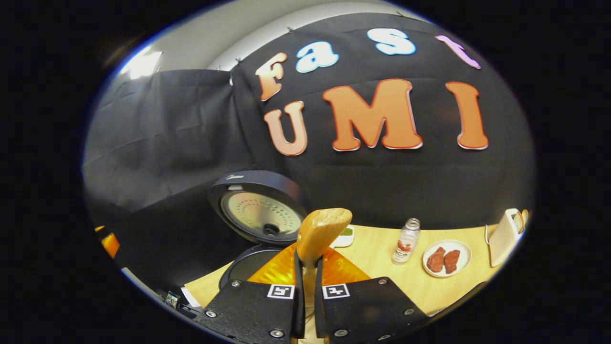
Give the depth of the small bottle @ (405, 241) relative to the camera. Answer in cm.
30.8 cm.
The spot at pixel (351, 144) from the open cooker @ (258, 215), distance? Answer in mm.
462 mm.
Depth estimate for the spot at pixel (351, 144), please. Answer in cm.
58.0 cm.
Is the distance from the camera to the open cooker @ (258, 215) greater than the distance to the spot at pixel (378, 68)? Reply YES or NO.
NO.
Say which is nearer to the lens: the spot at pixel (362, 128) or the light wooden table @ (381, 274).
The light wooden table @ (381, 274).
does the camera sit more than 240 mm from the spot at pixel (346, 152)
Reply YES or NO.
YES.
